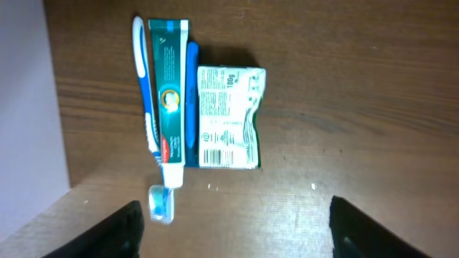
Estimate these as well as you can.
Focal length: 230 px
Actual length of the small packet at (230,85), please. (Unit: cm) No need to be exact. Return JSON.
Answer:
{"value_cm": 8}
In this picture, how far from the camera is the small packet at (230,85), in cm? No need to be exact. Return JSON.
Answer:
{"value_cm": 19}
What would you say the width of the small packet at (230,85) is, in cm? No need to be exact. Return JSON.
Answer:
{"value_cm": 5}
